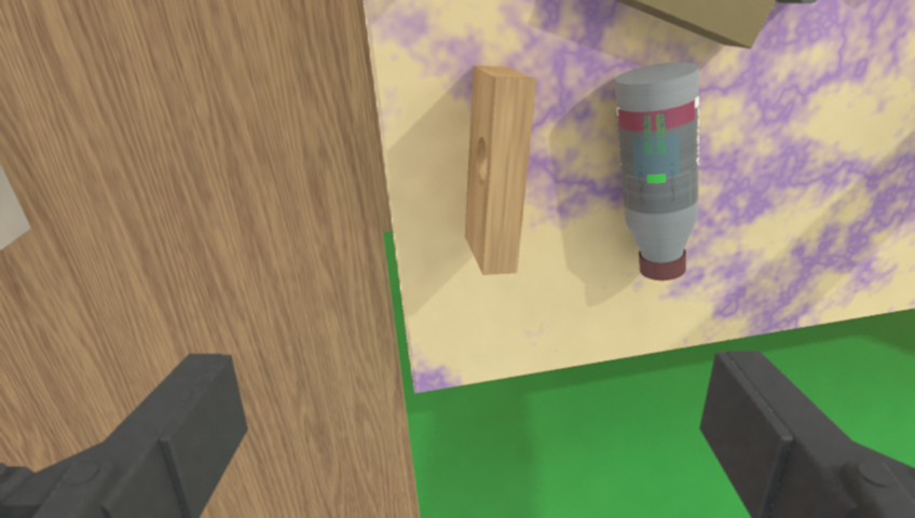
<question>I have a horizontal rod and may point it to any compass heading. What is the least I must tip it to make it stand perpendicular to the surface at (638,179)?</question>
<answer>29 degrees</answer>
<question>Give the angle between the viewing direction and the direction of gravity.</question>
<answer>28 degrees</answer>
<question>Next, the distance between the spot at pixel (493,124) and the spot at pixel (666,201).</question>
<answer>12 cm</answer>
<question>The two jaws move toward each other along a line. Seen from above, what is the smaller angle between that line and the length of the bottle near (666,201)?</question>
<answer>78 degrees</answer>
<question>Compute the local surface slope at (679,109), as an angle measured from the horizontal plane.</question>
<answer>3 degrees</answer>
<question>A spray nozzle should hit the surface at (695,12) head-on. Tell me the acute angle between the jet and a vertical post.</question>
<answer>0 degrees</answer>
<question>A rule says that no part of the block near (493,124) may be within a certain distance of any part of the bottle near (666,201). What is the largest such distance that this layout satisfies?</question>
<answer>6 cm</answer>
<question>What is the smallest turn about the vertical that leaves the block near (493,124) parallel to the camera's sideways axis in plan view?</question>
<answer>88 degrees</answer>
